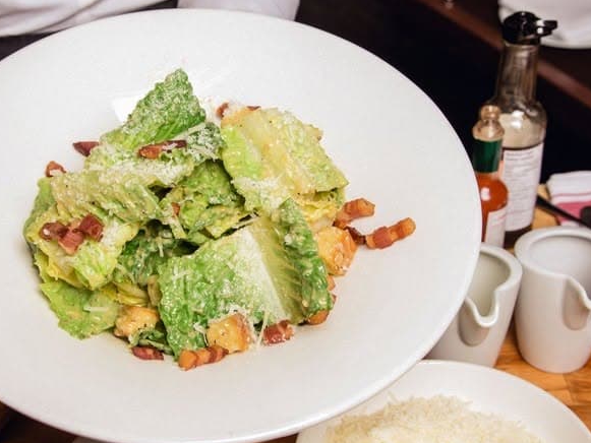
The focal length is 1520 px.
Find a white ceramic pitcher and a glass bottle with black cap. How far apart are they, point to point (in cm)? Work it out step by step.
White ceramic pitcher: pixel (565, 295), depth ≈ 92.4 cm
Glass bottle with black cap: pixel (520, 117), depth ≈ 99.5 cm
Difference across the image ≈ 11.5 cm
Depth difference = 99.5 - 92.4 = 7.1 cm
Total distance = √(difference across the image² + depth difference²) = √(11.5² + 7.1²) = 13.5 cm
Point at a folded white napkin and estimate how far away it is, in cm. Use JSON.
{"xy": [576, 9], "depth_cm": 142.4}
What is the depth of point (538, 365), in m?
0.955
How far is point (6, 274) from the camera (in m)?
0.819
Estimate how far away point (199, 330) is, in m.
0.798
